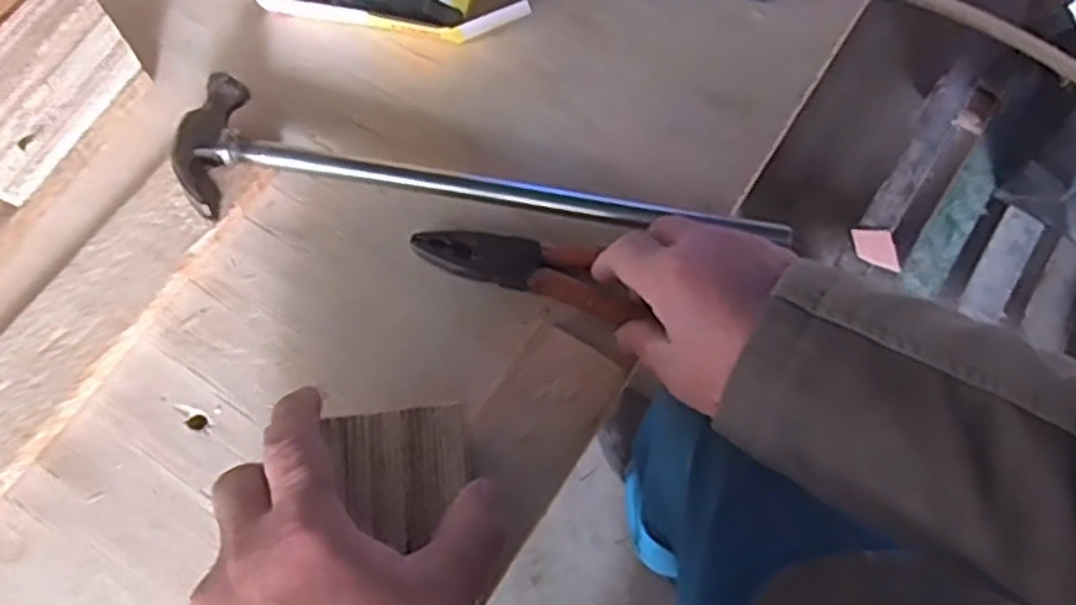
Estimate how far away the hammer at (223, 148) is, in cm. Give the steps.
Edge pixels: (206, 84), (790, 243)
Actual size across the line of sight ≈ 36.8 cm
Size in the image = √((790 - 206)² + (243 - 84)²) = 605 px
Focal length ≈ 820 px
Distance from the camera = focal length × actual size / size in the image = 820 × 36.8 / 605 = 49.9 cm
